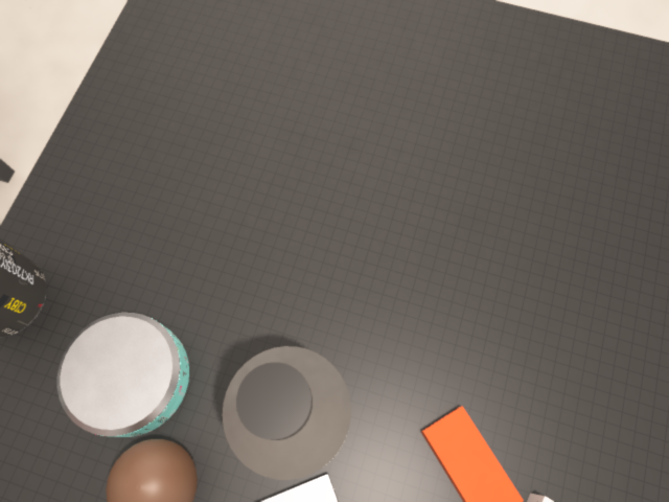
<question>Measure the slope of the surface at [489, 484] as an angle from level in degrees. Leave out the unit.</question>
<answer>0</answer>
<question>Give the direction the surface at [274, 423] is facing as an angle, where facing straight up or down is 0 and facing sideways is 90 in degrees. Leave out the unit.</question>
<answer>0</answer>
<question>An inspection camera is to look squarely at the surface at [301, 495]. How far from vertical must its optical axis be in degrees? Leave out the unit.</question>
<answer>0</answer>
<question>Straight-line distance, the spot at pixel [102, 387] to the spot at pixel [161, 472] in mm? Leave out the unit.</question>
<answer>76</answer>
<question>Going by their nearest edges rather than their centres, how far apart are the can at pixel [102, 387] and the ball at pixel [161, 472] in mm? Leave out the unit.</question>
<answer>8</answer>
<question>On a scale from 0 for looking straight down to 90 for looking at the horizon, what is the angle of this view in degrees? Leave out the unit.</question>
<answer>20</answer>
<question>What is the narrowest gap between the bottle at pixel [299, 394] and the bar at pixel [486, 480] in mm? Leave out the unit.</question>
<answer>53</answer>
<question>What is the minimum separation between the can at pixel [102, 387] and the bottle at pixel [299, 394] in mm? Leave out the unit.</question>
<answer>57</answer>
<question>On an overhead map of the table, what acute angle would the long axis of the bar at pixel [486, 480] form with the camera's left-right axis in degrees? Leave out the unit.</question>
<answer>59</answer>
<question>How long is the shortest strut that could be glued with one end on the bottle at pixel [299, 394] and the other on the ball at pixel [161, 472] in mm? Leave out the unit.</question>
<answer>43</answer>
